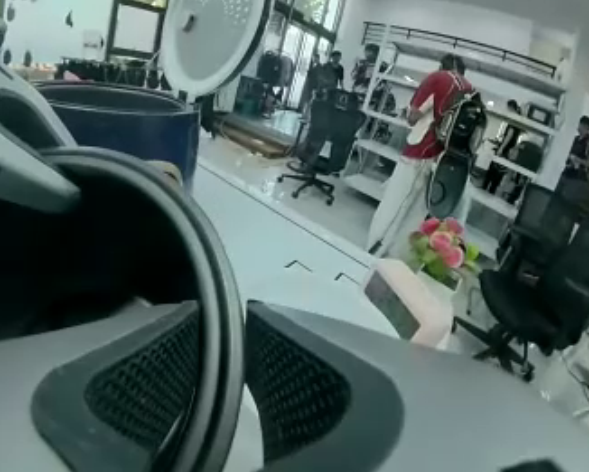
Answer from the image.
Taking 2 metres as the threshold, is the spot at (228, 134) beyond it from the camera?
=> Yes
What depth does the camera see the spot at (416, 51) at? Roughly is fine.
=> The depth is 2.6 metres.
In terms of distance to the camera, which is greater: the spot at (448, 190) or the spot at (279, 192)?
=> Farther: the spot at (279, 192)
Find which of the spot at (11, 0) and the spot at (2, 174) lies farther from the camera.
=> The spot at (11, 0), it's more distant.
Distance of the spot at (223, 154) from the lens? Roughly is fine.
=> Somewhere near 3.2 metres.
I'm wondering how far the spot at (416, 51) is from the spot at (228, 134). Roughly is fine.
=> approx 2.9 metres
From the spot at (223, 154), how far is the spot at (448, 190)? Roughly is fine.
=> Best guess: 2.5 metres.
